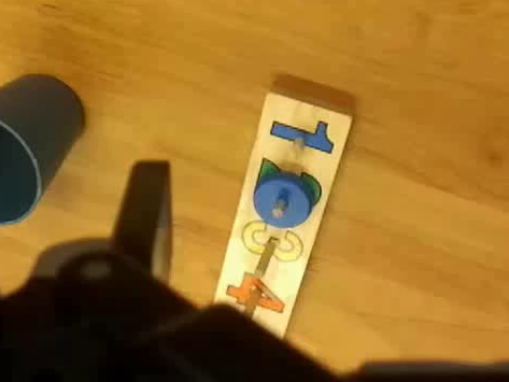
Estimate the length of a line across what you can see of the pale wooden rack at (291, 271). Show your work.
True span: about 5.3 cm
Edge pixels: (240, 197), (320, 219)
Apparent span = sqrt((320 - 240)^2 + (219 - 197)^2) = 83 px
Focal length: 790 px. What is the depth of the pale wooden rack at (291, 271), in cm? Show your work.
Distance = focal length * true span / apparent span = 790 * 5.3 / 83 = 50.4 cm
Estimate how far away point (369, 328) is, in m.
0.53
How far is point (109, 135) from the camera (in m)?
0.52
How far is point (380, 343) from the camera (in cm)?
53.1
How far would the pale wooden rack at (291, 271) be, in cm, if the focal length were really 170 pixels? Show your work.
Distance = focal length * true span / apparent span = 170 * 5.3 / 83 = 10.9 cm
